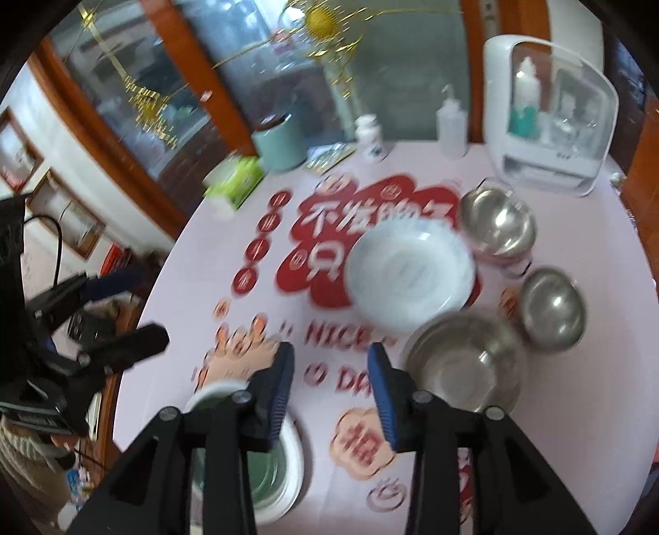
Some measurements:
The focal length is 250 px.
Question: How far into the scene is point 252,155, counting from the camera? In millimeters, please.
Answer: Somewhere near 673 millimeters.

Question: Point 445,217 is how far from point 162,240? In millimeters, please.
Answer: Approximately 1573 millimeters.

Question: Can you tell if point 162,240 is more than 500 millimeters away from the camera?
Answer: yes

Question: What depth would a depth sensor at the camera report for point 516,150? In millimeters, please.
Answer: 296 millimeters or so.

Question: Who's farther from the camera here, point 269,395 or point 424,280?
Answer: Looks like point 424,280.

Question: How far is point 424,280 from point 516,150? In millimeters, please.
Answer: Just about 292 millimeters.

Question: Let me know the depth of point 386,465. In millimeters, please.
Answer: Roughly 238 millimeters from the viewpoint.

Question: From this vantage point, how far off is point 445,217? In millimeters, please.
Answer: It's 383 millimeters away.

